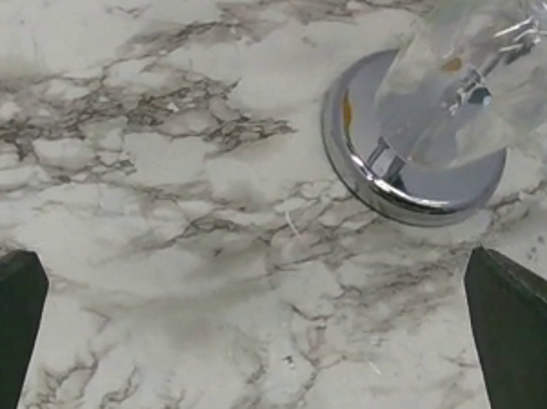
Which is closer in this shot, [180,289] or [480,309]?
[480,309]

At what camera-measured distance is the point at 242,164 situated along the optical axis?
511mm

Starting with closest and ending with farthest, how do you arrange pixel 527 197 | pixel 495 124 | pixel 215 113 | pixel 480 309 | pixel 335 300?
1. pixel 480 309
2. pixel 495 124
3. pixel 335 300
4. pixel 215 113
5. pixel 527 197

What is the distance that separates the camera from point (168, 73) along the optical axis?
1.723 ft

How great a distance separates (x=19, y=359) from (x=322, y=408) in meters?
0.34

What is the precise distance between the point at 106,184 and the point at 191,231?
6.6cm

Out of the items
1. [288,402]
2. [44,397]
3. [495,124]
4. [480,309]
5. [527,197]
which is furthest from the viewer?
[527,197]

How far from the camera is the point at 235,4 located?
564mm

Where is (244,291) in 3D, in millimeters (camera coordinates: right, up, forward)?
(-19, -57, 475)

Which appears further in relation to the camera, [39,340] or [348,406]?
[348,406]

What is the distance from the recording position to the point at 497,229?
541 millimetres

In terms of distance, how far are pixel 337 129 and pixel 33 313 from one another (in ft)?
1.30

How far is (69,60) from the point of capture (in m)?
0.51

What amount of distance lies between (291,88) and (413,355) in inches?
8.53

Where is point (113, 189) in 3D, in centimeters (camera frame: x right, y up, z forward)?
(-10.7, 1.0, 48.0)

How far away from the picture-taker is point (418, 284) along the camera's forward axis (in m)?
0.51

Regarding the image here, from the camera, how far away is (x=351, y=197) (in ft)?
1.71

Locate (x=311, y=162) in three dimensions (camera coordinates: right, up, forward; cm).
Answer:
(2.8, 3.1, 52.5)

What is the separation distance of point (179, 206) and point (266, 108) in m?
0.10

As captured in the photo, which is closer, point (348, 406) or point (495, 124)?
point (495, 124)

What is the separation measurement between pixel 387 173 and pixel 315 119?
7.1cm

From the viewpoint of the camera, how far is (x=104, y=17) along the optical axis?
531 mm

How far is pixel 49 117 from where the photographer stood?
0.49 meters
